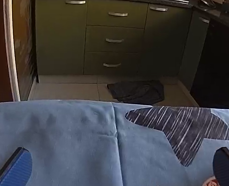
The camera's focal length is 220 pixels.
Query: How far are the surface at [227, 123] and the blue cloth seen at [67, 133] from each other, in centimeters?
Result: about 32.1 cm
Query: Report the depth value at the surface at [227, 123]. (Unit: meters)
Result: about 0.412 m
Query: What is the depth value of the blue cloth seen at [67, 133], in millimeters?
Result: about 361 mm
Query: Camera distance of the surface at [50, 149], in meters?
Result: about 0.334 m
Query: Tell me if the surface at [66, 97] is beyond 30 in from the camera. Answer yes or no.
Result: yes
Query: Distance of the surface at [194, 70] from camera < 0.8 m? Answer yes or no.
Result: no
